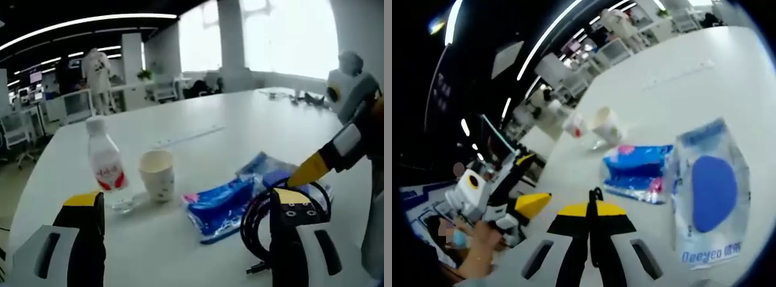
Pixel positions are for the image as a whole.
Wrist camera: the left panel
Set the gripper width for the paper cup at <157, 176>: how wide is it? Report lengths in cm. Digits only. 6.0
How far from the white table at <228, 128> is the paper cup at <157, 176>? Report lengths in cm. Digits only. 43.1
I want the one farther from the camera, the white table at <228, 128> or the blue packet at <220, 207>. white table
